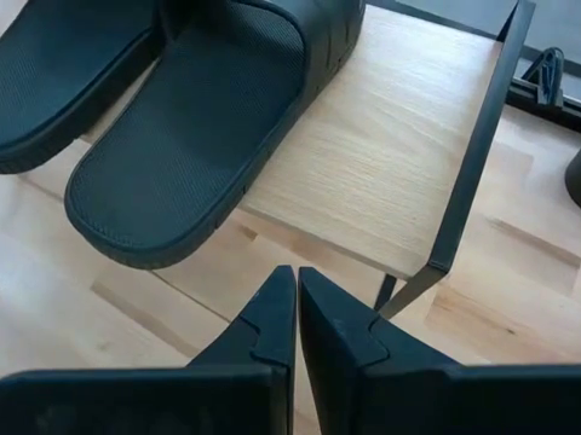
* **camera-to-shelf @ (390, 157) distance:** 25.4 centimeters
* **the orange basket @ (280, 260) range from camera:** orange basket not visible
